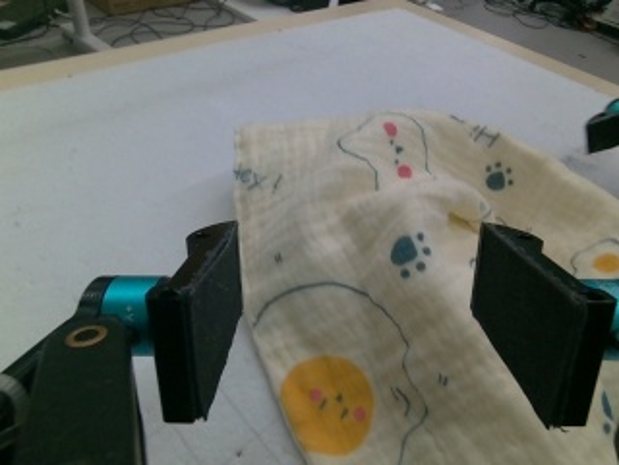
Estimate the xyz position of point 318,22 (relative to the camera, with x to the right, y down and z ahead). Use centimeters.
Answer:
(1.0, -22.6, 44.9)

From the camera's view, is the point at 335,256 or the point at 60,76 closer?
the point at 335,256

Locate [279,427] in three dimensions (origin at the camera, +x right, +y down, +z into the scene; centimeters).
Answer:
(-1.1, 6.9, 14.8)

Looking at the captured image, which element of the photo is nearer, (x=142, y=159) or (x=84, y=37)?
(x=142, y=159)

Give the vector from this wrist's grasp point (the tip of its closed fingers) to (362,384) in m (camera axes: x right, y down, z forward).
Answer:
(0.007, 0.048, 0.036)

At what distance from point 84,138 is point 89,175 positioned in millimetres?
38

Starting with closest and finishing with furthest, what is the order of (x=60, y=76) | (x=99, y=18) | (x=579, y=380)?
(x=579, y=380), (x=60, y=76), (x=99, y=18)

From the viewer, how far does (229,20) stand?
2068 mm

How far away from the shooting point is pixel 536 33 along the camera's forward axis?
2.579m

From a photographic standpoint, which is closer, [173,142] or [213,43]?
[173,142]

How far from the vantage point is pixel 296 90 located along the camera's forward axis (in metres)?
0.330

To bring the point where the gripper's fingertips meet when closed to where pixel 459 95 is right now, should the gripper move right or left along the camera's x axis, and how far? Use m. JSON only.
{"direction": "right", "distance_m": 0.117}

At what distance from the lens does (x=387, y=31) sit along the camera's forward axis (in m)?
0.451

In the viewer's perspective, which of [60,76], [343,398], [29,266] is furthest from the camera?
[60,76]

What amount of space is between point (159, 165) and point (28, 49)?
185.1 centimetres

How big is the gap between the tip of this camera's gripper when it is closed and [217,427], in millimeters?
83

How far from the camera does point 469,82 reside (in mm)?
381

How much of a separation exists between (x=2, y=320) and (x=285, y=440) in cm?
12.0

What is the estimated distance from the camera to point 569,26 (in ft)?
9.137

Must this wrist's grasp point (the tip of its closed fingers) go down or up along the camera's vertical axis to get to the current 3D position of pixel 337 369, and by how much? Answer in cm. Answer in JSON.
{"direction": "down", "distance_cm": 4.4}

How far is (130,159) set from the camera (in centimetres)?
24.5

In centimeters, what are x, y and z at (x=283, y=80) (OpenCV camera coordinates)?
(-2.1, -12.3, 33.9)

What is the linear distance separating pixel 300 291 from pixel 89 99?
22.1 centimetres

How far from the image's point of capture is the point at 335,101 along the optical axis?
32.4 centimetres

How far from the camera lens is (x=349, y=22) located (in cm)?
45.8

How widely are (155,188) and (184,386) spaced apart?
0.179 metres

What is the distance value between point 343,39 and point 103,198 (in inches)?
11.85
